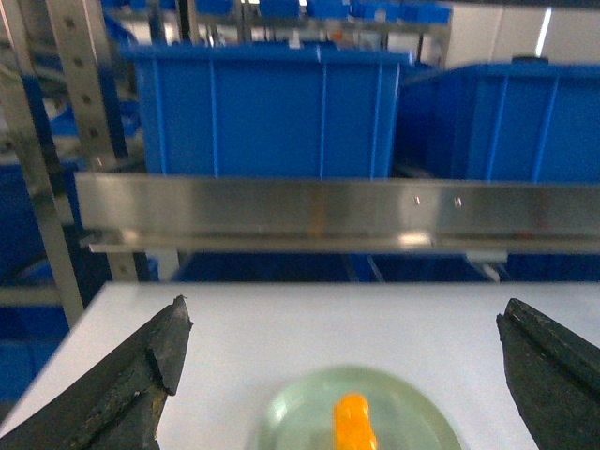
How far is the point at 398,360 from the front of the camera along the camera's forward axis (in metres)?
0.451

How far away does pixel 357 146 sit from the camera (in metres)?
0.470

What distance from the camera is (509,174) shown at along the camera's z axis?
19.91 inches

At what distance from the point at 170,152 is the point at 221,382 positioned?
0.279m

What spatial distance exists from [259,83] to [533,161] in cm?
37.3

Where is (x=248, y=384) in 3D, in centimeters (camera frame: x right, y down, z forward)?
(-6.5, 16.6, 40.9)

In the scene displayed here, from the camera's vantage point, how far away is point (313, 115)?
453mm

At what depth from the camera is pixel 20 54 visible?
1.671 ft

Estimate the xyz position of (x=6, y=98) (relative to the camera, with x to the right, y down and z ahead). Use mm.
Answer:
(-415, -185, 513)

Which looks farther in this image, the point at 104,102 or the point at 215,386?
the point at 104,102

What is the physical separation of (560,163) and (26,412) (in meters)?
0.689

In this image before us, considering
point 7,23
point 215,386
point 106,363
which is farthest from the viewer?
point 7,23

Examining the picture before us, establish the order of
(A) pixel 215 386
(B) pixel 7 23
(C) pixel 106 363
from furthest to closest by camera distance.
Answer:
(B) pixel 7 23
(A) pixel 215 386
(C) pixel 106 363

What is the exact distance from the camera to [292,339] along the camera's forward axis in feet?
1.556

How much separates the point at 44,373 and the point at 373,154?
1.495 ft

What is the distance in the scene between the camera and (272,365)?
17.17 inches

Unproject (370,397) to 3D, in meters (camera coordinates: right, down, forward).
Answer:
(0.065, 0.173, 0.393)

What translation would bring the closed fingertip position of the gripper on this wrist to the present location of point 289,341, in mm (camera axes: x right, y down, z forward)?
(-33, 114, 372)

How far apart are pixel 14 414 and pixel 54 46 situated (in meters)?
0.507

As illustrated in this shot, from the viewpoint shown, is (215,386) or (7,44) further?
(7,44)

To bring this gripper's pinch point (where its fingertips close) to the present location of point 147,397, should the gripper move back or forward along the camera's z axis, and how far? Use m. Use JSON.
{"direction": "back", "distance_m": 0.023}

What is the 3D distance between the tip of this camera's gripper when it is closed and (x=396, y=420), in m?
0.325

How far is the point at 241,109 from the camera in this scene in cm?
44.9

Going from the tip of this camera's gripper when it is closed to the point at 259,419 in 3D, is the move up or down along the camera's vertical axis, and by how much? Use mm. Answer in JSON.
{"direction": "down", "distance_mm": 162}

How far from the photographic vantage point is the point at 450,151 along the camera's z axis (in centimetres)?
53.9

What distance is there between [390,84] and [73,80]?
43.6 centimetres

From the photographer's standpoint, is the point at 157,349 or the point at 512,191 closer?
the point at 157,349
